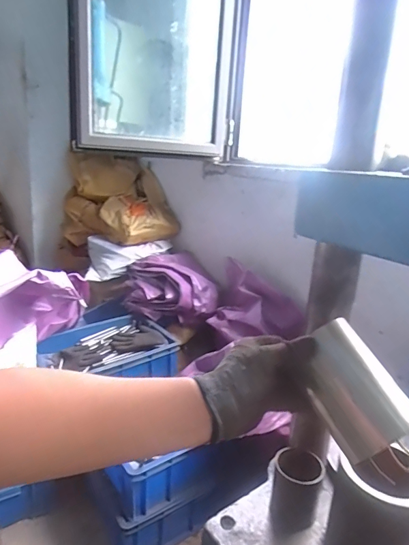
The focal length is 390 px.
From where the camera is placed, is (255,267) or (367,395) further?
(255,267)

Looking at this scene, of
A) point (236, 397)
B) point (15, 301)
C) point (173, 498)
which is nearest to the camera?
point (236, 397)

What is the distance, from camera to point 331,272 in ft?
1.74

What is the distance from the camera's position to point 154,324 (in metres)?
1.32

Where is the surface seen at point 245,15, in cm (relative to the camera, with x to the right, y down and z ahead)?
(15.5, -96.6, 146.2)

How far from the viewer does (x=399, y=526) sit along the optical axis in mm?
443

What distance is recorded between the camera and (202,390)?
38.6 centimetres

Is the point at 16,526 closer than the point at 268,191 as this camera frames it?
Yes

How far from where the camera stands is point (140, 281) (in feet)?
4.78

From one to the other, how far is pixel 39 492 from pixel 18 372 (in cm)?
83.7

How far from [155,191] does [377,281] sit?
1.06 m

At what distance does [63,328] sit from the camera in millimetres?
1223

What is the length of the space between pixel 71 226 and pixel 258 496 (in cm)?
165.2

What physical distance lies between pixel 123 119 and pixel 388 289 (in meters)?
2.05

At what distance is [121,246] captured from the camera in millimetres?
1650

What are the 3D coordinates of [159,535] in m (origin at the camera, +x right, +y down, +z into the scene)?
(-0.113, 0.658, 0.974)

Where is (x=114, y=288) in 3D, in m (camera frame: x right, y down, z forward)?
(-0.374, 0.067, 1.624)

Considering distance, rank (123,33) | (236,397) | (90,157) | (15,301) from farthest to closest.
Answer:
(123,33) → (90,157) → (15,301) → (236,397)

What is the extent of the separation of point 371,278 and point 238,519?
765 millimetres

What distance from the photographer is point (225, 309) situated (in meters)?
1.35

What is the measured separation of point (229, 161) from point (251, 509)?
1.28 m

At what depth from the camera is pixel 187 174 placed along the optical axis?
1.67 meters
